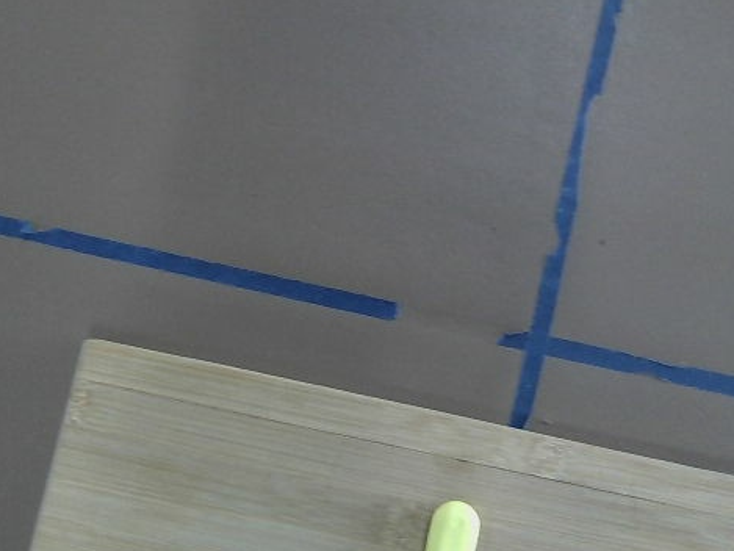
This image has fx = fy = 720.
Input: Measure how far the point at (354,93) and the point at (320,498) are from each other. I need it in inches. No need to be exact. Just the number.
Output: 8
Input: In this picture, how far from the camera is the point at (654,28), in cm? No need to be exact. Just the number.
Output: 38
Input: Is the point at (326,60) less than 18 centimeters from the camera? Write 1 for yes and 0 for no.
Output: 0
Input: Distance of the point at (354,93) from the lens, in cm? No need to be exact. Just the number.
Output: 38
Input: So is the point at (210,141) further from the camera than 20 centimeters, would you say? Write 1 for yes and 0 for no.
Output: 1
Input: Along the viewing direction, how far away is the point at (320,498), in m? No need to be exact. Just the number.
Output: 0.34
